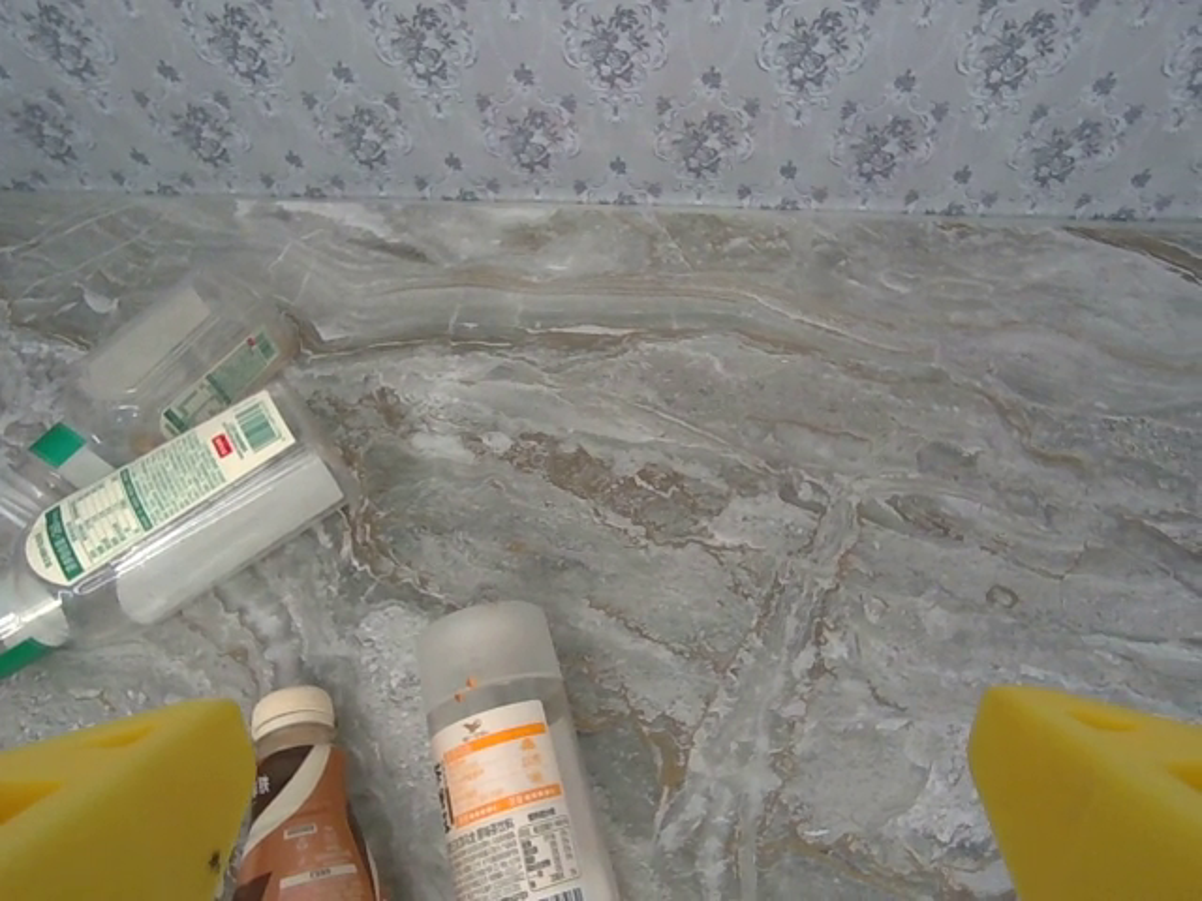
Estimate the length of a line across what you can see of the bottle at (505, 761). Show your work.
True size ~ 5.3 cm
Edge pixels: (437, 776), (577, 746)
Apparent size = sqrt((577 - 437)**2 + (776 - 746)**2) = 143 px
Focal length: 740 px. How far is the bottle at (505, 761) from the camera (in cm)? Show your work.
Depth = focal length * true size / apparent size = 740 * 5.3 / 143 = 27.4 cm
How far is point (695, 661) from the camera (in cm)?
33.9
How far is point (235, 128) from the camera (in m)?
0.500
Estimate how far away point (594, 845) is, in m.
0.263
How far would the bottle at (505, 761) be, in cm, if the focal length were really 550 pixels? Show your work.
Depth = focal length * true size / apparent size = 550 * 5.3 / 143 = 20.4 cm
